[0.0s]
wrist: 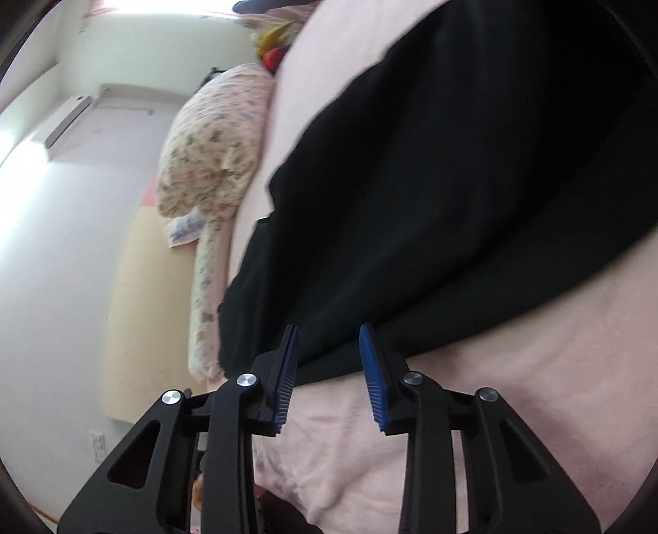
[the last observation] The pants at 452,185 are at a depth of 12.8 cm.
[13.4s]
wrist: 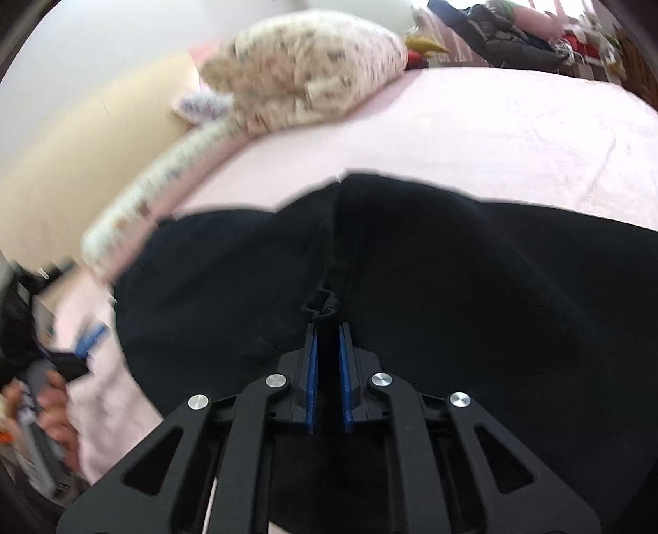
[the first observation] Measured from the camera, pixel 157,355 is 94.8 cm away.
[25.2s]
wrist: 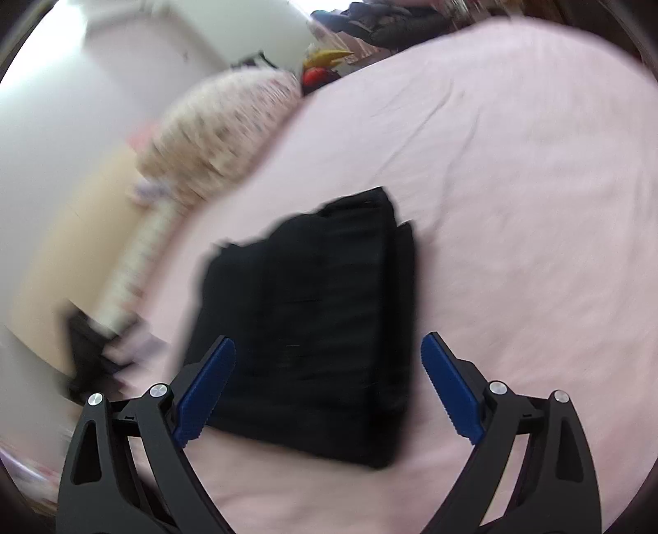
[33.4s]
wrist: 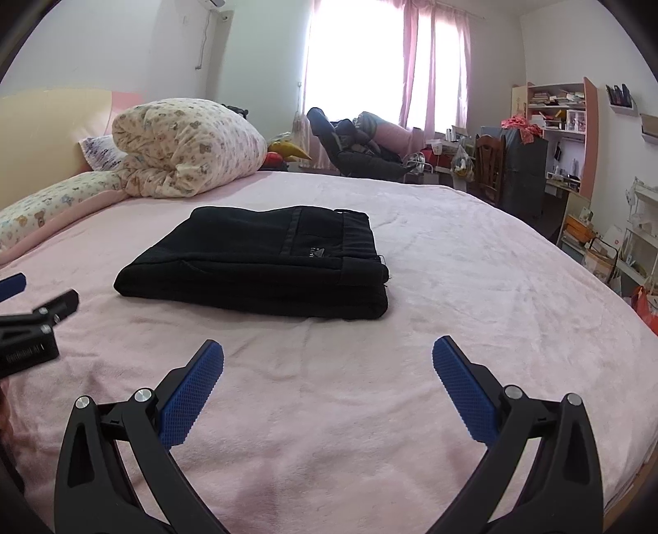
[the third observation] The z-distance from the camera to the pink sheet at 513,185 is 17.7 cm.
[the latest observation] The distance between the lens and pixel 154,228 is 44.8 cm.
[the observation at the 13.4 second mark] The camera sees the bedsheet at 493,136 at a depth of 27.4 cm.
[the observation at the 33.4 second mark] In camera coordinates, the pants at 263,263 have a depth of 23.9 cm.
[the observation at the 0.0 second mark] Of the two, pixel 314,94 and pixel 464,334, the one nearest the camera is pixel 464,334.
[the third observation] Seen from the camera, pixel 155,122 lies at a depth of 124.3 cm.
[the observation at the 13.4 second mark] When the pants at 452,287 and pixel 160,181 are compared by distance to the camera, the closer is the pants at 452,287.
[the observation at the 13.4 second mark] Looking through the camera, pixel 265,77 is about 55.0 cm away.
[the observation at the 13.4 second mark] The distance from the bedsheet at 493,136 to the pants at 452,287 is 30.1 cm.
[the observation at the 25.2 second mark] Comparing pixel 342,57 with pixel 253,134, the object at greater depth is pixel 342,57.
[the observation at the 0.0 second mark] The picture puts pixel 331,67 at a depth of 37.1 cm.
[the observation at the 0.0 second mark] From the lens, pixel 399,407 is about 6.8 cm away.
